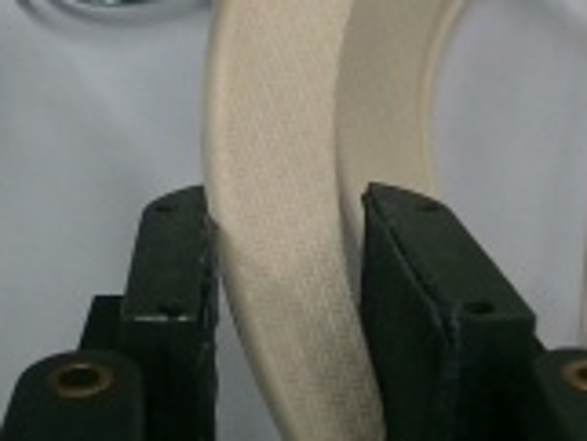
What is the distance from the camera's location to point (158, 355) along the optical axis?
0.07m

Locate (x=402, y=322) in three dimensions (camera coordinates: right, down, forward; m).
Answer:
(0.011, 0.010, 0.082)

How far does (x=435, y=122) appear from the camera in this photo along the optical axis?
0.17m

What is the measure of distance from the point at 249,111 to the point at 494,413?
0.134ft

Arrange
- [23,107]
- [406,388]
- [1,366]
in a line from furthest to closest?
[23,107]
[1,366]
[406,388]

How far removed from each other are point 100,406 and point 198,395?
13 mm

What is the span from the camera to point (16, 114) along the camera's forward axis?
6.17 inches

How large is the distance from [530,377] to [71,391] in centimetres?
3.9

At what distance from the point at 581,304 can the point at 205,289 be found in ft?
0.31

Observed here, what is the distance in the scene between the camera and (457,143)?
163 mm

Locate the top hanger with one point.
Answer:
[297, 133]

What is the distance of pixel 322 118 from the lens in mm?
92

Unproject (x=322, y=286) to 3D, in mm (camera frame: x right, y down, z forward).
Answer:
(3, 7, 89)

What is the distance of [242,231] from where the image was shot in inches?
3.45

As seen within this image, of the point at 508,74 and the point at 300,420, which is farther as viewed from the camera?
the point at 508,74

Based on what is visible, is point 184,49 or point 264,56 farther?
point 184,49

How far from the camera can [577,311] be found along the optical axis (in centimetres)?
14.9

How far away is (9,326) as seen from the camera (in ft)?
0.45
